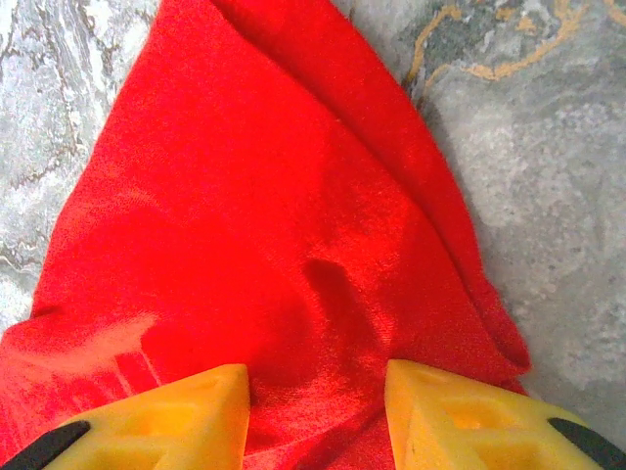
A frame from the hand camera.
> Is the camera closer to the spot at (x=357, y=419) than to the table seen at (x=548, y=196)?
No
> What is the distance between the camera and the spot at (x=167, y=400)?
I'd say 71 millimetres.
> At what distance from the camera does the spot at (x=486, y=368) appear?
It's about 78 millimetres away.
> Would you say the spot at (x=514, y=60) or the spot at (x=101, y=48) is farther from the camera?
The more distant is the spot at (x=101, y=48).
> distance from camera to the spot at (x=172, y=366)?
About 126 millimetres.
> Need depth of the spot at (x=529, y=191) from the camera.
72 millimetres or so.
